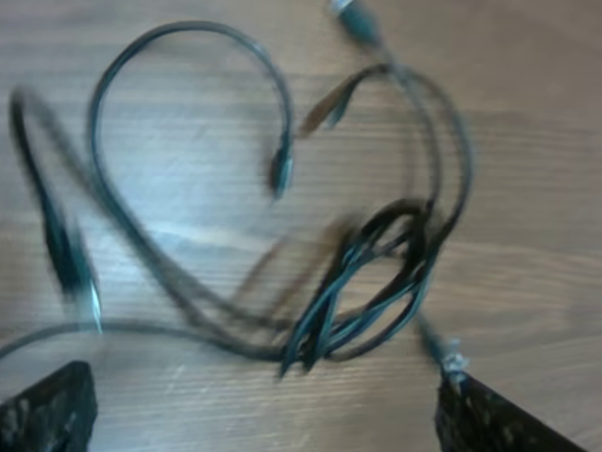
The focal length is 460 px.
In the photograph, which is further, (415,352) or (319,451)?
(415,352)

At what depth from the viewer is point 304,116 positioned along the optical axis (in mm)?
310

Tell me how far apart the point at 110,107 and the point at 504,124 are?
0.323m

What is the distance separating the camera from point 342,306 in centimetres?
31.5

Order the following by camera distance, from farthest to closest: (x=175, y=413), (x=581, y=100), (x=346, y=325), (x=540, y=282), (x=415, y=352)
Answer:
(x=581, y=100) > (x=540, y=282) > (x=415, y=352) > (x=346, y=325) > (x=175, y=413)

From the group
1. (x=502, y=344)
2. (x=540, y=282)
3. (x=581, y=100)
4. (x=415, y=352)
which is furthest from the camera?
(x=581, y=100)

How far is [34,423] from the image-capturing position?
0.069 metres

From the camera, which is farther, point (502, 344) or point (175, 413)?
point (502, 344)

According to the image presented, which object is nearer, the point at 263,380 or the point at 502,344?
the point at 263,380

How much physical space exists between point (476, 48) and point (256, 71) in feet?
0.685

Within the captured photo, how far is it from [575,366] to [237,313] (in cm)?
34.0

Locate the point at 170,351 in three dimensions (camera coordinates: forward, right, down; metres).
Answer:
(0.258, -0.075, 0.072)

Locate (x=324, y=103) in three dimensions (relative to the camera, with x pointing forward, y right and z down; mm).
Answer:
(318, 15, -85)

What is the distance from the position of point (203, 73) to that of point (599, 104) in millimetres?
413

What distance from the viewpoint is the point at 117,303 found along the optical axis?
245mm

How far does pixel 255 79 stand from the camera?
0.294m

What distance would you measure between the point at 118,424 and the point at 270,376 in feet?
0.304

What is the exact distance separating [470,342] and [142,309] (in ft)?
0.847

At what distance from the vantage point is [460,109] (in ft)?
1.251

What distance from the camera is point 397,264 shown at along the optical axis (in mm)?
341

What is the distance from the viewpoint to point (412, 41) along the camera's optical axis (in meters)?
0.361

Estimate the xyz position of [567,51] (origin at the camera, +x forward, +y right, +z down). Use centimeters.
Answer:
(45.6, 25.7, -16.9)

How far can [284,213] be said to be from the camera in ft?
0.978
